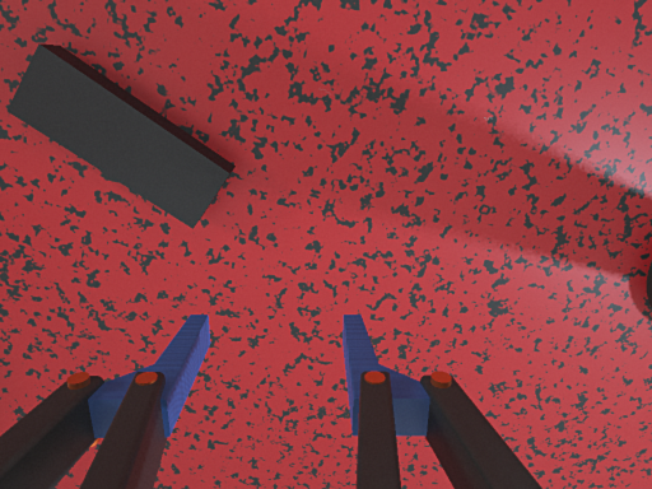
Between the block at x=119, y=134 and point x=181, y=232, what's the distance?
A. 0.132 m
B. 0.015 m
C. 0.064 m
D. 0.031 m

C. 0.064 m

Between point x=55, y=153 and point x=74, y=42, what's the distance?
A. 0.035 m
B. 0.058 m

B. 0.058 m

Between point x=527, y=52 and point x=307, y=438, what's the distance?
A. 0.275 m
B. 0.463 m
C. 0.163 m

A. 0.275 m

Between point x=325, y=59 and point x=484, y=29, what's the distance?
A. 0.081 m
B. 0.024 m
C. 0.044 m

A. 0.081 m

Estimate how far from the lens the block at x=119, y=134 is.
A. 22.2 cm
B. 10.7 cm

A. 22.2 cm

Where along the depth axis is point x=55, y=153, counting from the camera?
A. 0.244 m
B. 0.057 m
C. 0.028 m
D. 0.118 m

A. 0.244 m

